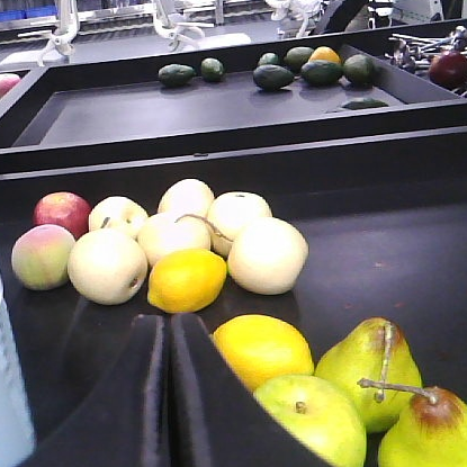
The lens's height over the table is 354 mm.
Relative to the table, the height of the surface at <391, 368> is 69 mm.
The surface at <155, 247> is 48 mm above the table.
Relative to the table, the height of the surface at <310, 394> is 69 mm.
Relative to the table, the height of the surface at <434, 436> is 76 mm.
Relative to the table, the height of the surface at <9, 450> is 95 mm.
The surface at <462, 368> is 0 mm above the table.
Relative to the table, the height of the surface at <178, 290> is 40 mm.
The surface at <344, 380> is 58 mm above the table.
